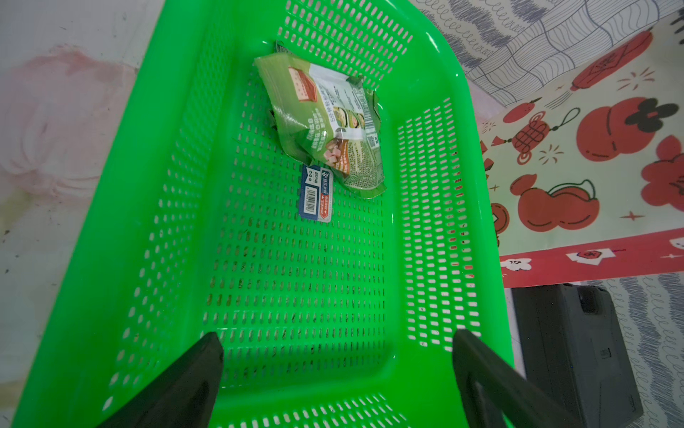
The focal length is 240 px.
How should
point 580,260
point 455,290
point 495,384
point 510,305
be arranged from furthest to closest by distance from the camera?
point 510,305
point 580,260
point 455,290
point 495,384

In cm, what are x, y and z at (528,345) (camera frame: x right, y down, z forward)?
(28.4, 19.1, 35.6)

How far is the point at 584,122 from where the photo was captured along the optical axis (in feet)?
0.755

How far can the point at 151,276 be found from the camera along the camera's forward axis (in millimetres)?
111

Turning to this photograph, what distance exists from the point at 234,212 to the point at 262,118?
0.296 ft

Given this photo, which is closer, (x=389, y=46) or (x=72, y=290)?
(x=72, y=290)

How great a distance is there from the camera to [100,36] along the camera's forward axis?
18.3cm

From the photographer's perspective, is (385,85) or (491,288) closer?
(491,288)

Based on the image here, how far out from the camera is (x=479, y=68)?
20.73 inches

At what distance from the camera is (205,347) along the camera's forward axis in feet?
0.278

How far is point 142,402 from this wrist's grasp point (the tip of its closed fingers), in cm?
6.1

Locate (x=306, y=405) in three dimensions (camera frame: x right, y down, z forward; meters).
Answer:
(-0.023, 0.136, 0.177)

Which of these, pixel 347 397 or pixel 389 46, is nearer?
pixel 347 397

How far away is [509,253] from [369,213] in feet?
0.526

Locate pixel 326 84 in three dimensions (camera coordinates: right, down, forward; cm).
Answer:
(-0.9, -10.1, 20.8)

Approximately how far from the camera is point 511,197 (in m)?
0.268

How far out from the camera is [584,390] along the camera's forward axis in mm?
307

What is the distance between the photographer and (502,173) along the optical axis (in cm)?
29.0

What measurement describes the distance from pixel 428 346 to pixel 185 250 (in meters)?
0.217

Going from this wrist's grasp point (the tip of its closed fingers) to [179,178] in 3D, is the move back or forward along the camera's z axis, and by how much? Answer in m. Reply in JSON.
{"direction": "forward", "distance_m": 0.036}

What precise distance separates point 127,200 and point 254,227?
0.114m

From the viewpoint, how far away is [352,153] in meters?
0.218

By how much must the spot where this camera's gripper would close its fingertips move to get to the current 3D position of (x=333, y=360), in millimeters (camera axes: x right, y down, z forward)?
(-3, 74, 115)

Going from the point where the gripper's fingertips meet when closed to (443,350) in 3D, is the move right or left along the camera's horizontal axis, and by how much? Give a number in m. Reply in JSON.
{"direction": "right", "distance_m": 0.094}

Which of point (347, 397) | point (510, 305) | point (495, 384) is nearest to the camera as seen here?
point (495, 384)

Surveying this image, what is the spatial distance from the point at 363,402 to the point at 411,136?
265mm

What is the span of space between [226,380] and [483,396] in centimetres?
16.5
